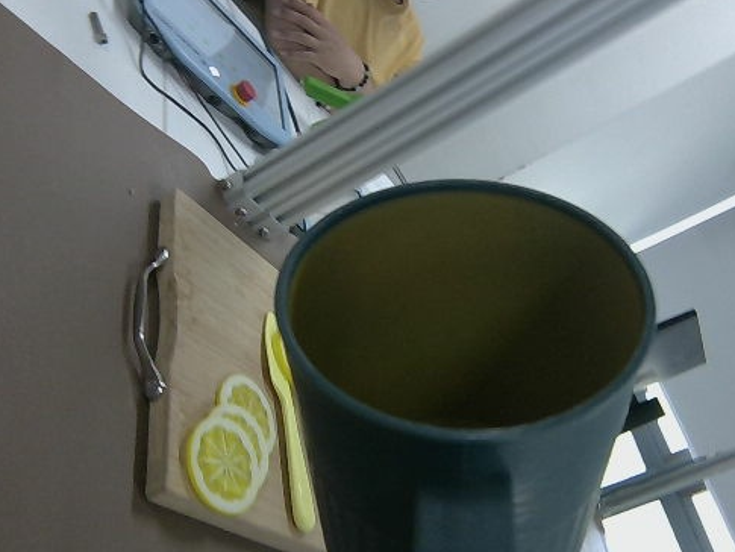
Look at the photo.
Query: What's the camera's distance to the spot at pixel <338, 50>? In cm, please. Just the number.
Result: 134.4
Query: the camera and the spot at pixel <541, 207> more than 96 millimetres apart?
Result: Yes
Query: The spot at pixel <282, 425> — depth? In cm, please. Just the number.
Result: 51.6
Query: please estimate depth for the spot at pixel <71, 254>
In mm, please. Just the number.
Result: 433
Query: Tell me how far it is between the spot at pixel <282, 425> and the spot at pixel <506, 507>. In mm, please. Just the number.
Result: 409
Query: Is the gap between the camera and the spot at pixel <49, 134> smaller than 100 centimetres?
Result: Yes
